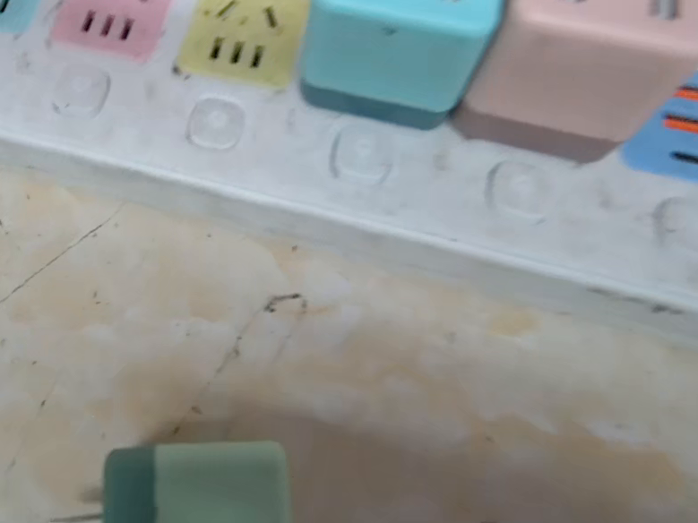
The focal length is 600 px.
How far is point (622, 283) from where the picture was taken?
0.561 feet

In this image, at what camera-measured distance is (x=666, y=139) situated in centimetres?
18.5

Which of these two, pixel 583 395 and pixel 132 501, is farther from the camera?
pixel 583 395

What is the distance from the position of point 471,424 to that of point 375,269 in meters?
0.05

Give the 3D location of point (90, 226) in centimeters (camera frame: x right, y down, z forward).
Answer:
(-8.4, -1.1, 18.2)

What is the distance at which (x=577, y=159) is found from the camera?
0.18 m

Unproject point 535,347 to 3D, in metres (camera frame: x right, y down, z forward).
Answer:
(0.051, 0.022, 0.193)

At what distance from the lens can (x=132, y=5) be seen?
6.92 inches

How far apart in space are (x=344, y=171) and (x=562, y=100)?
0.05 m

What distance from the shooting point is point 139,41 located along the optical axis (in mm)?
172

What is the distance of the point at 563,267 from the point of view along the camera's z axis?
170 millimetres

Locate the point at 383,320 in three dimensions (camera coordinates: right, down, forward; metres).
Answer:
(0.008, 0.016, 0.189)

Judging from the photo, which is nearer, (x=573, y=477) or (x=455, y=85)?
(x=455, y=85)

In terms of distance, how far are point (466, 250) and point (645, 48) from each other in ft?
0.19

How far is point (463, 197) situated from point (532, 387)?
0.06 metres

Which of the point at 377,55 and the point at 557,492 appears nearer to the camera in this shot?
the point at 377,55

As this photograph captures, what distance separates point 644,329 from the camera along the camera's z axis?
0.19 m

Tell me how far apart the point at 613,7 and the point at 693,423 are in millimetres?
112

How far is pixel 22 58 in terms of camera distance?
0.539ft

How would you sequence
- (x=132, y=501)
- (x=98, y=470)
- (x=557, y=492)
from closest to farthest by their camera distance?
1. (x=132, y=501)
2. (x=98, y=470)
3. (x=557, y=492)

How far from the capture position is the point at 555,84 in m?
0.15

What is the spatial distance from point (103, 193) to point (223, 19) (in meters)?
0.06

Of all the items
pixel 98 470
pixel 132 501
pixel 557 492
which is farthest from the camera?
pixel 557 492
